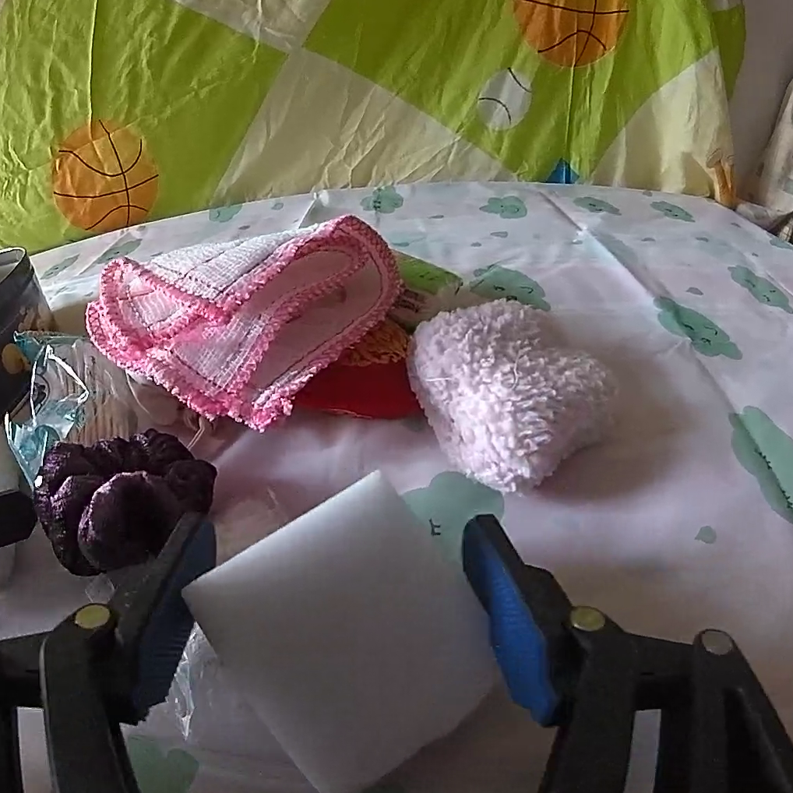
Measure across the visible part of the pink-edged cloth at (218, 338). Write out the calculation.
Real size ≈ 10.9 cm
Edges: (111, 359), (390, 306)
Size in the image = √((390 - 111)² + (359 - 306)²) = 284 px
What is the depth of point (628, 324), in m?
0.222
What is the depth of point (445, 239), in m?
0.342
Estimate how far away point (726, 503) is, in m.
0.125
